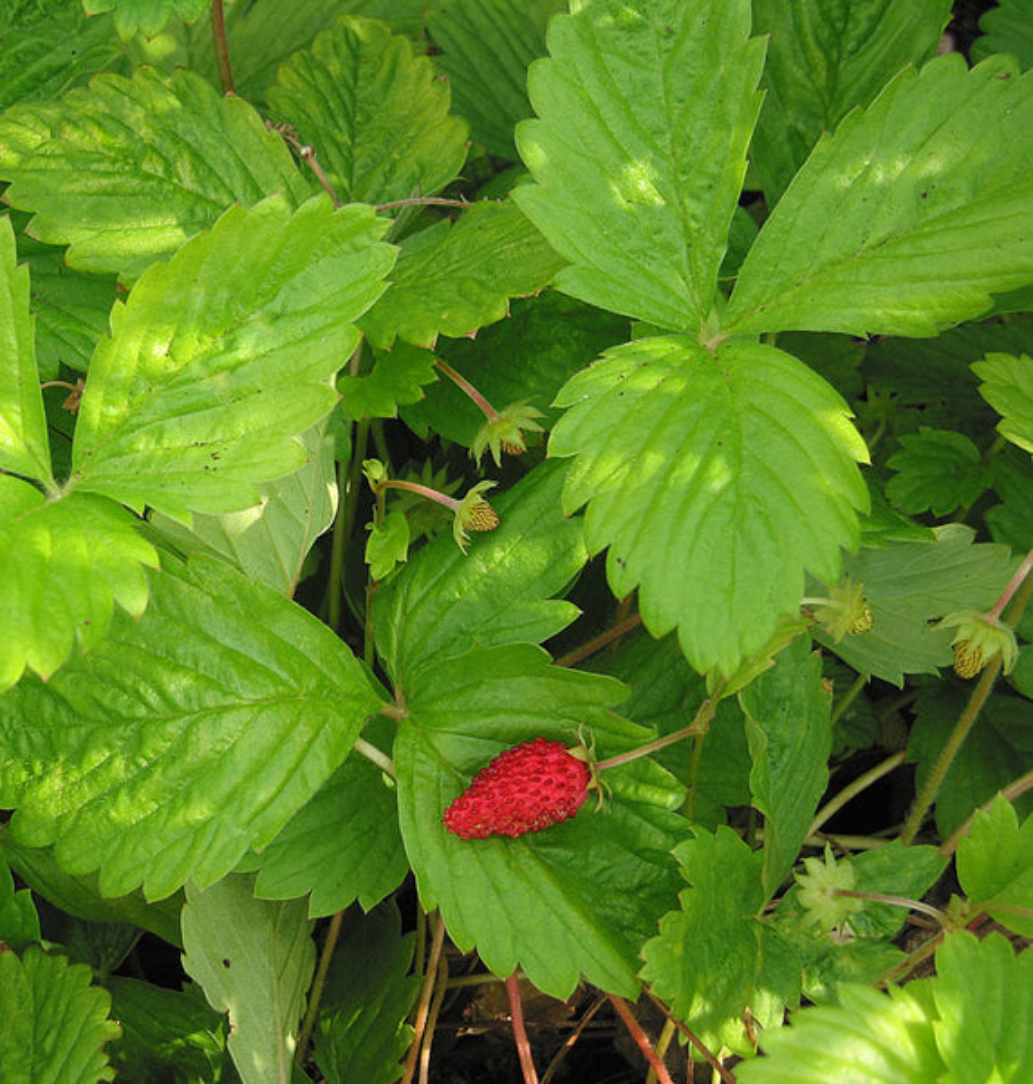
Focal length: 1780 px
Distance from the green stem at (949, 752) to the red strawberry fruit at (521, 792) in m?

Around 0.068 metres

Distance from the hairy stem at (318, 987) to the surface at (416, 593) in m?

Around 0.057 metres

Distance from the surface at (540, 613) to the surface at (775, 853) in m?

Around 0.041 metres

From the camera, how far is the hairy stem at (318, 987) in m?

Around 0.238 metres

